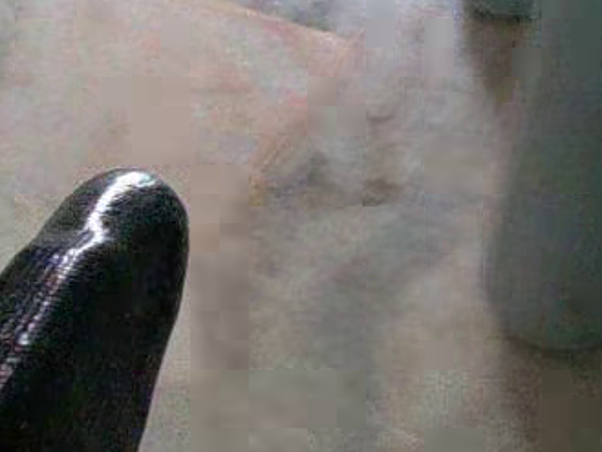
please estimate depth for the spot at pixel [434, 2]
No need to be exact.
0.57 meters.

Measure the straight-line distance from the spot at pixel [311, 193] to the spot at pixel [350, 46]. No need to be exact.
0.14 meters.

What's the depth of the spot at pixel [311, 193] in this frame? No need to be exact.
0.51 meters.

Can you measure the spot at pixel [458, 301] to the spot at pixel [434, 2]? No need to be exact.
0.26 meters.

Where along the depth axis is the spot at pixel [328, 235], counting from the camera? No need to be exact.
0.49 meters.

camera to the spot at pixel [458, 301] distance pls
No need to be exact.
0.44 meters.

